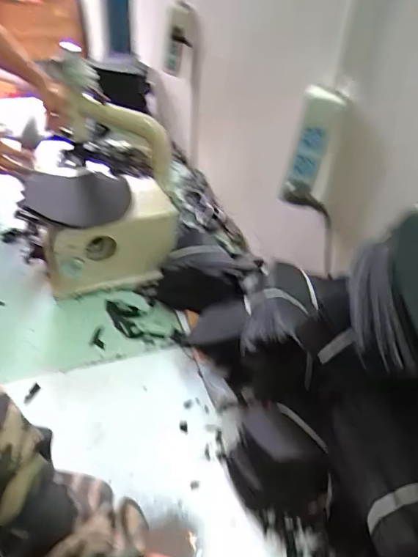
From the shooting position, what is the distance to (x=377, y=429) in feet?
1.51

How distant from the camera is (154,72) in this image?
4.025 feet

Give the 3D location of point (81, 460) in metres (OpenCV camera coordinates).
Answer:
(-0.167, 0.238, 0.544)

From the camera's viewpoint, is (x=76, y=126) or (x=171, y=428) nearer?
(x=171, y=428)

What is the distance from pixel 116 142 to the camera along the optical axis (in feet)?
2.94

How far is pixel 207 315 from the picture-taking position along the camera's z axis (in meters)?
0.69

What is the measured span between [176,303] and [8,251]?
1.205ft

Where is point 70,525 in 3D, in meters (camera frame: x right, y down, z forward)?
(-0.121, 0.215, 0.364)

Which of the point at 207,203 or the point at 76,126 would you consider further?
the point at 207,203

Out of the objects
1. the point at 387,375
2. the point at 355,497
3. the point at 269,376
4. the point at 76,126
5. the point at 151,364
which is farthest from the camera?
the point at 76,126

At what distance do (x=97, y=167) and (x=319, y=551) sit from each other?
757 millimetres

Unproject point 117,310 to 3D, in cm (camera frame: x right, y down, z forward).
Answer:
(-16.4, 5.7, 74.7)

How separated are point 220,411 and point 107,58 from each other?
3.719 ft

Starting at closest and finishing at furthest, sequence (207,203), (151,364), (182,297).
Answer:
(151,364)
(182,297)
(207,203)

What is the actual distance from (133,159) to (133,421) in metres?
0.54

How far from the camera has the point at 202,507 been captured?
1.682 feet

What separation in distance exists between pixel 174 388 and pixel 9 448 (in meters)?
0.30

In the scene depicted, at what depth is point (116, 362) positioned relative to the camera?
663 millimetres

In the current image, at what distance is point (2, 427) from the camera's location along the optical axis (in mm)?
367

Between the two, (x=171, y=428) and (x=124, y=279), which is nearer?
(x=171, y=428)

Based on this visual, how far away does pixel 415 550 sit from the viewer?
0.39 meters

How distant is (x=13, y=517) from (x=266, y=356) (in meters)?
0.32

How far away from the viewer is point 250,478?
493mm
